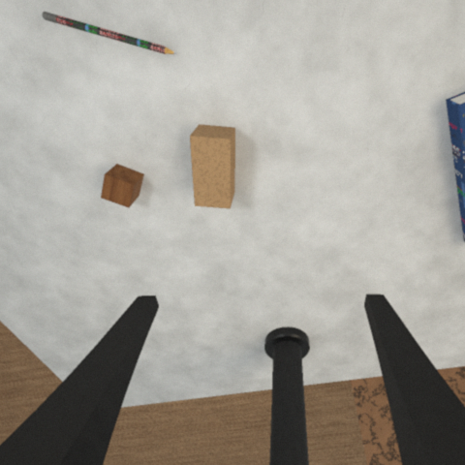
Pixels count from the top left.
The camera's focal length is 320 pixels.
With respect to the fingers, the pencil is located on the left.
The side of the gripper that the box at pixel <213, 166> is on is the left.
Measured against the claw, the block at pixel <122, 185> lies left.
